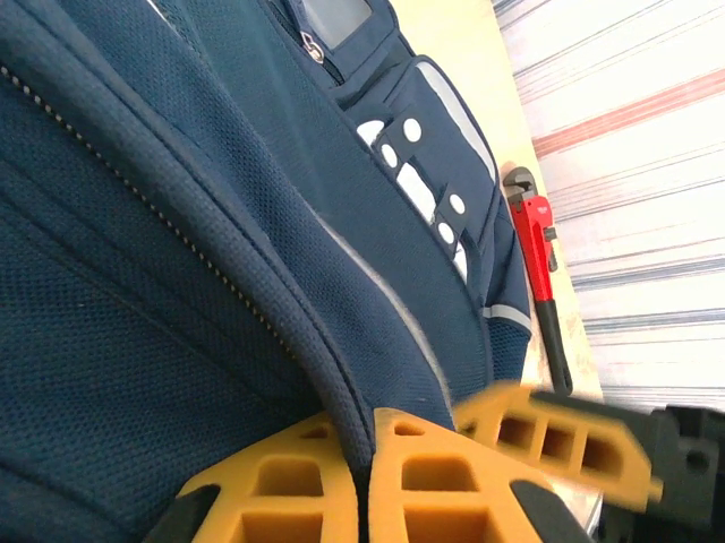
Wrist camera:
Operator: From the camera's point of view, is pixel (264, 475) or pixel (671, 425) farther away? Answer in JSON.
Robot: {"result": "pixel (671, 425)"}
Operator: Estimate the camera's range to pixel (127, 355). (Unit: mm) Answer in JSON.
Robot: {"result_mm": 68}
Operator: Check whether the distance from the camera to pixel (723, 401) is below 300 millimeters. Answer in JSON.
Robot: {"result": false}
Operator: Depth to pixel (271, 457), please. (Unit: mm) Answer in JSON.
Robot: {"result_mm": 71}
